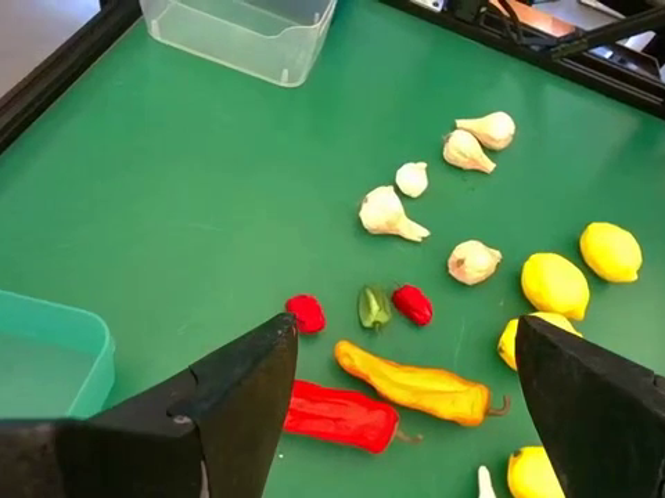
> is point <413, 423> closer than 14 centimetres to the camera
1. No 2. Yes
1
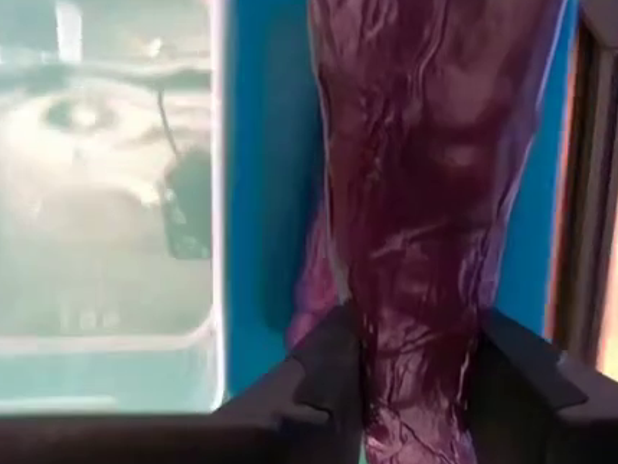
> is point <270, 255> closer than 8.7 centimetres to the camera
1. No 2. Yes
1
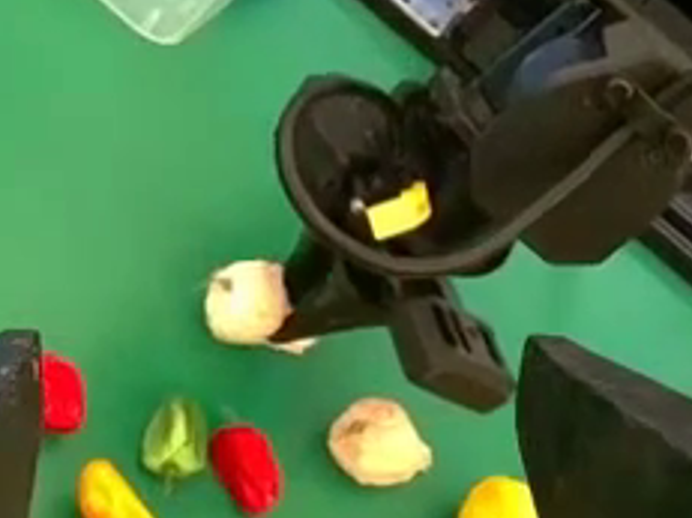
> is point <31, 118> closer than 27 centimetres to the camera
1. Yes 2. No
2
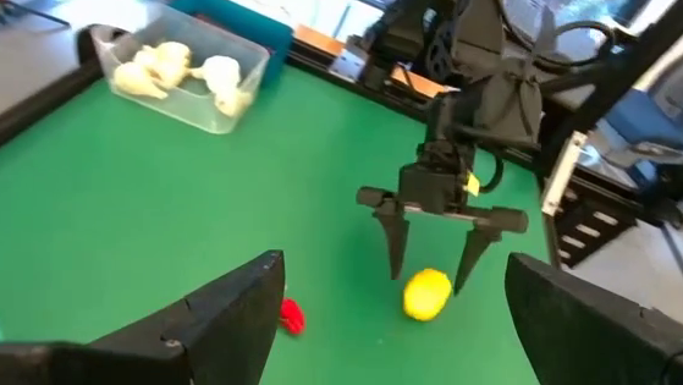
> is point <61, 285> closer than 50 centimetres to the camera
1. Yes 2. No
1
